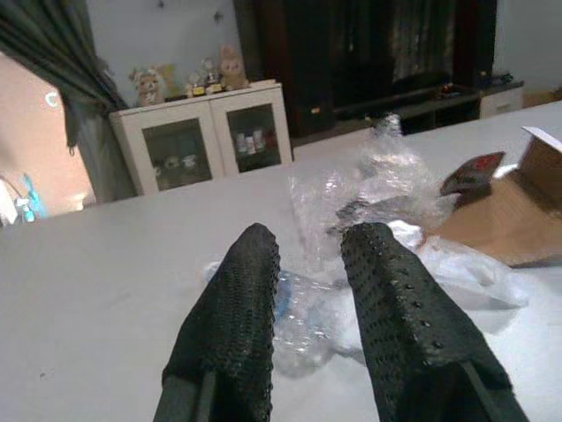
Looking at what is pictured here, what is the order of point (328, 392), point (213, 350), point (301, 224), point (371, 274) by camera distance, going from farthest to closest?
point (301, 224), point (328, 392), point (371, 274), point (213, 350)

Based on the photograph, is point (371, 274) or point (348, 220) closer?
point (371, 274)

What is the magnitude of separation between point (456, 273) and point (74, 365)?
0.991 ft

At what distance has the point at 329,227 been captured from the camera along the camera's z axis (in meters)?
0.395

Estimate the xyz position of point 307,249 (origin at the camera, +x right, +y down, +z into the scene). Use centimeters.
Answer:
(2.7, 4.1, 38.1)

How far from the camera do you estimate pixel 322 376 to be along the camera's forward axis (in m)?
0.223

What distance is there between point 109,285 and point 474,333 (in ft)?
1.286

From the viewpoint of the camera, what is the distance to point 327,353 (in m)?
0.239

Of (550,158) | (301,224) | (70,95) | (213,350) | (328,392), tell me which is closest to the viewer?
(213,350)

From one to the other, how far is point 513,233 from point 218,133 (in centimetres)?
112.8

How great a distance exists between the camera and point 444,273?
0.940ft

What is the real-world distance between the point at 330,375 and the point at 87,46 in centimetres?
141.7

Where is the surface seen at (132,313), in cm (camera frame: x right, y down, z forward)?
(-13.4, 9.2, 32.4)

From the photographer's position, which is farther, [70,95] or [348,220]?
[70,95]

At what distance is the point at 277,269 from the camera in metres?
0.095

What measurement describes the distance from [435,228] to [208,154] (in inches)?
41.87

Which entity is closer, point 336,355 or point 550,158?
point 336,355

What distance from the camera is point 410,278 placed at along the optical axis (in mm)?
70

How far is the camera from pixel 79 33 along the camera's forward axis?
122.5 centimetres

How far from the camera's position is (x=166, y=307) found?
325 mm

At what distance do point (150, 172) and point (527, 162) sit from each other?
1121 millimetres

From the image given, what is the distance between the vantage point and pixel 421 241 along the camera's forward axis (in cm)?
33.2

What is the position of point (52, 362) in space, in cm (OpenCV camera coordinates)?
(-17.6, 11.6, 27.7)
